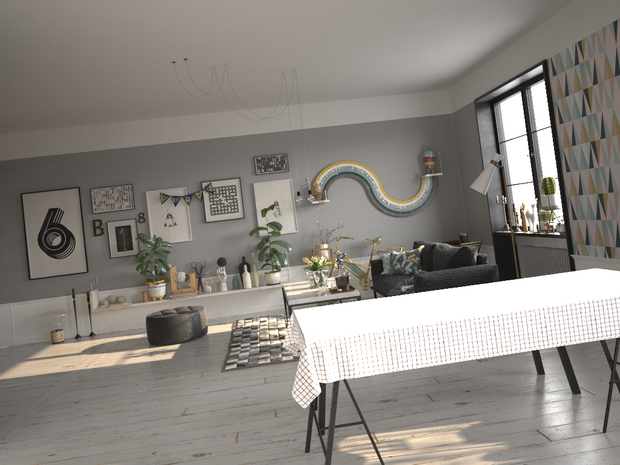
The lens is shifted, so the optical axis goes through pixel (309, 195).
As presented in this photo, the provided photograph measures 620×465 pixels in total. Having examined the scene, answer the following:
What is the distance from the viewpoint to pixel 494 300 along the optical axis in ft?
8.73

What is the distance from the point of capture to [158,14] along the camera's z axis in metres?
4.14

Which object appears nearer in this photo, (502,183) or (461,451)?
(461,451)

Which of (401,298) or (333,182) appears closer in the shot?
(401,298)

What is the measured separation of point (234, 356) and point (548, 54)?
4.42 meters

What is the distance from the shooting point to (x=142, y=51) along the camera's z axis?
4932 millimetres

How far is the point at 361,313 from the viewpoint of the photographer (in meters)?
2.73

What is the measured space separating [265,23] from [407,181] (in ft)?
13.9

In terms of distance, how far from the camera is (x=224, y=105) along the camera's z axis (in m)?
7.52

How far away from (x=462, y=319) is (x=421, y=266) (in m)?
4.62

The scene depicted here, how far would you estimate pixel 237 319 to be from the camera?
749 cm

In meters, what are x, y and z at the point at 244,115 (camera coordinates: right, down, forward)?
(-0.98, -1.21, 8.01)

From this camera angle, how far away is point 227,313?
7834mm

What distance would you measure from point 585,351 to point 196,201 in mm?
5438

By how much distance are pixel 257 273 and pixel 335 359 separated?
5.49 meters

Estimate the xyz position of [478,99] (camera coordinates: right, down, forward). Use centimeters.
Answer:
(227, -130, 723)

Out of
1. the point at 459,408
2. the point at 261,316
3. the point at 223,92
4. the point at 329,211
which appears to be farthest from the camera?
the point at 329,211

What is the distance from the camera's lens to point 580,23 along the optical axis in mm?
4936

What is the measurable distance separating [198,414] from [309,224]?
174 inches

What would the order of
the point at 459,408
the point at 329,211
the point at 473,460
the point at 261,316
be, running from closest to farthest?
the point at 473,460, the point at 459,408, the point at 261,316, the point at 329,211

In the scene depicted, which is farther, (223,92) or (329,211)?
(329,211)

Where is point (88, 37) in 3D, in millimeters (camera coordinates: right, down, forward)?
(-1845, -1314, 4453)

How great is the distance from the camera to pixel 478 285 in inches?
124
